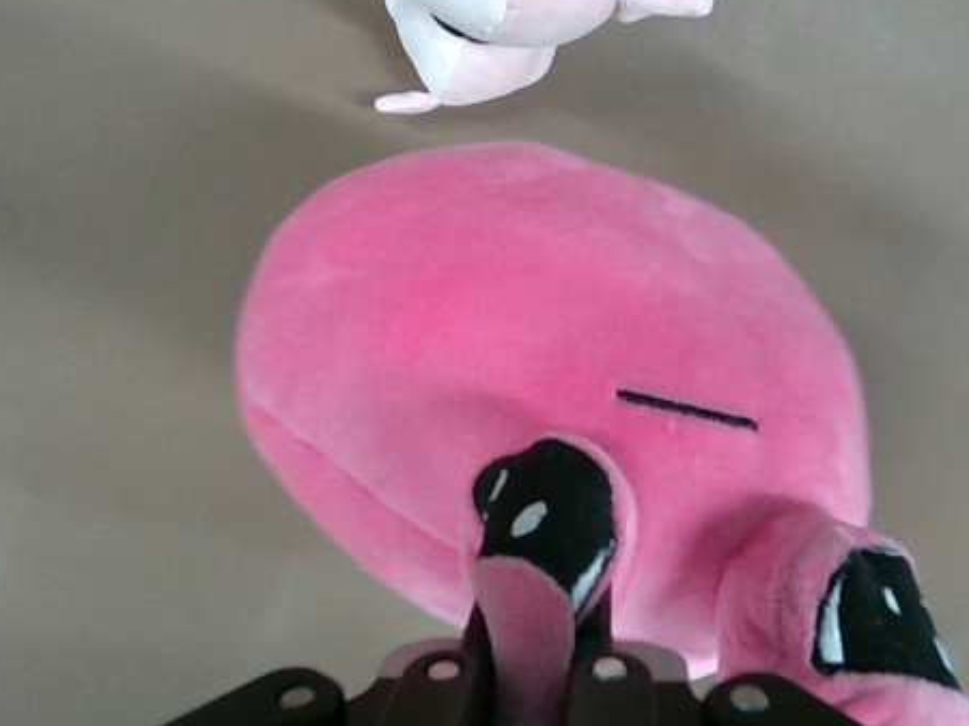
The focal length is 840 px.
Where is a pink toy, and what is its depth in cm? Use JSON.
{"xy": [541, 384], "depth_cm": 19.5}
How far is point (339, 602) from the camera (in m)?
0.585
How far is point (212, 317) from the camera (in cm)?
49.7
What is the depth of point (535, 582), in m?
0.136
